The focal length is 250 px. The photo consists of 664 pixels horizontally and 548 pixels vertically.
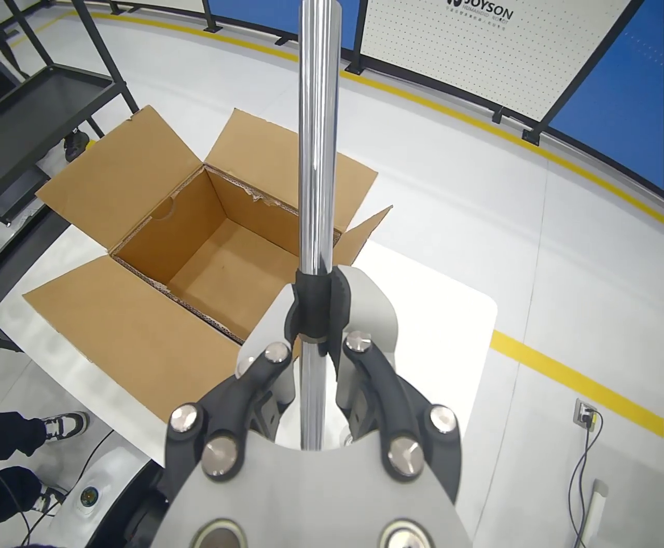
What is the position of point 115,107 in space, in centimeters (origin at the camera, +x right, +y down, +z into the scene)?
(-144.5, -116.9, 160.1)

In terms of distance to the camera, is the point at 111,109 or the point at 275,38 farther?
the point at 275,38

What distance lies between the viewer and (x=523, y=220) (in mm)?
1463

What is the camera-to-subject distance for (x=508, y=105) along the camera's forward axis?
1714 mm

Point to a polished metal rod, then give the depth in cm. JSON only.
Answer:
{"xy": [316, 154], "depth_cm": 9.3}

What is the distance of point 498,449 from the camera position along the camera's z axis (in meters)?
0.981

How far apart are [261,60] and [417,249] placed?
6.517ft

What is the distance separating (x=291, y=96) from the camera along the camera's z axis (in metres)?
1.756

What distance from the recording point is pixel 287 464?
57mm

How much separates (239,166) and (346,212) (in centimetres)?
21.0

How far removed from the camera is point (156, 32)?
2040 mm

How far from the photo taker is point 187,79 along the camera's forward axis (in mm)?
1772

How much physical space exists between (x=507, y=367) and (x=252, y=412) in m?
1.401

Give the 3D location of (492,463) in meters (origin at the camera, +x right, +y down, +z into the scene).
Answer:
(0.665, 0.742, 0.959)

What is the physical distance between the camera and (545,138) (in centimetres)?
179.8

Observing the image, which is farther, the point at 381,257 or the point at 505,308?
the point at 505,308

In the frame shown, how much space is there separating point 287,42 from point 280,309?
281.0cm

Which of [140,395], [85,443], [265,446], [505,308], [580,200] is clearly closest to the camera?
[265,446]
